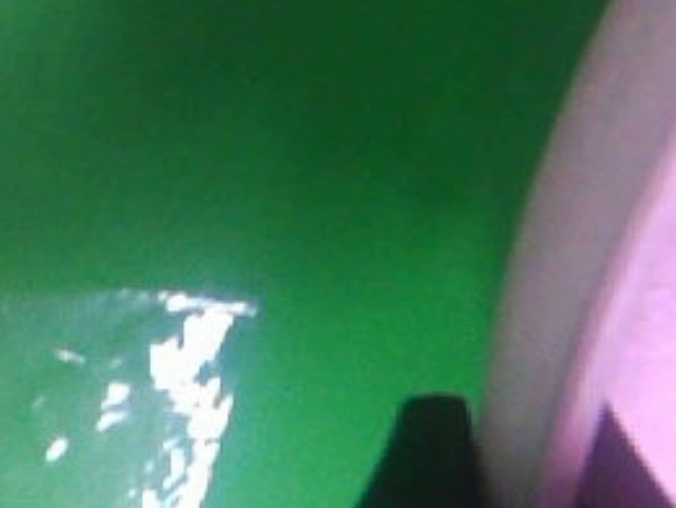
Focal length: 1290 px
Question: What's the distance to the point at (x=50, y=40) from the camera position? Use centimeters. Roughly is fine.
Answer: 13

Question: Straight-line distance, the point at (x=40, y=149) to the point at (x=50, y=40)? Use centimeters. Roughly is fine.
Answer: 1

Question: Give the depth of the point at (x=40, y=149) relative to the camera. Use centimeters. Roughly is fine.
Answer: 14

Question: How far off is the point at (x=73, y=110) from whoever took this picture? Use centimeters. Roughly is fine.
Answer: 14

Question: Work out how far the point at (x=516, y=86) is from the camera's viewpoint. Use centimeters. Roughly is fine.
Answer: 15

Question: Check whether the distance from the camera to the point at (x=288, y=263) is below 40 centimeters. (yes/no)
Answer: yes

